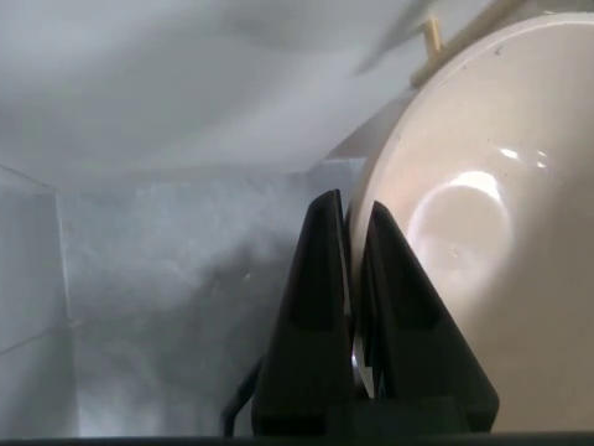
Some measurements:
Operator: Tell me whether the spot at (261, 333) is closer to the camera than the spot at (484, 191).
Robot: no
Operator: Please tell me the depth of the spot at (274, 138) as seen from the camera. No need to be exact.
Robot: about 491 millimeters
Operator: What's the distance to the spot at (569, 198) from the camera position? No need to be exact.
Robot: about 169 millimeters
